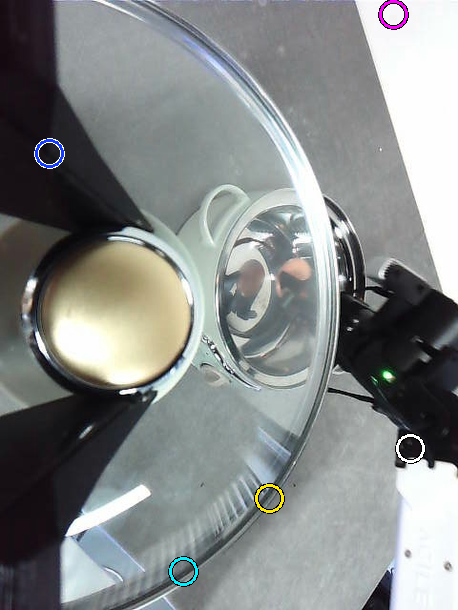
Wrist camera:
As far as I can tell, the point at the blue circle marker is 8cm from the camera.
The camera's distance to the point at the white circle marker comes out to 34cm.
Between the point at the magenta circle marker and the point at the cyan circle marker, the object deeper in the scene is the point at the magenta circle marker.
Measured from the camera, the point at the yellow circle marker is 19cm away.
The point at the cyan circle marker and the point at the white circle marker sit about 23cm from each other.
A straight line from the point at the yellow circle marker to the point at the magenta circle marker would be 76cm long.
